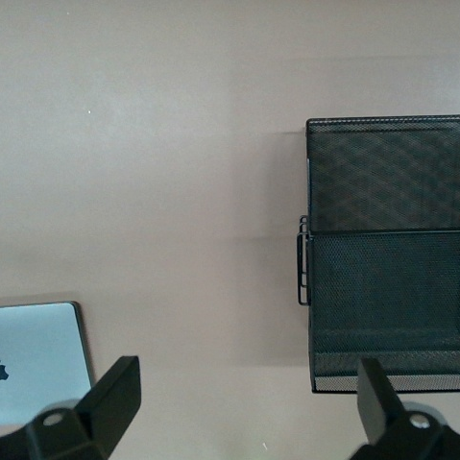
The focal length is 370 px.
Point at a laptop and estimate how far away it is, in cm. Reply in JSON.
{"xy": [28, 364], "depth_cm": 62.3}
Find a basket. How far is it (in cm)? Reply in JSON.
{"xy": [414, 247], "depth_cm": 56.5}
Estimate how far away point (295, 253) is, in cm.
57.9
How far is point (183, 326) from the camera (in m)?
0.607
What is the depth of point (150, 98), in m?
0.543
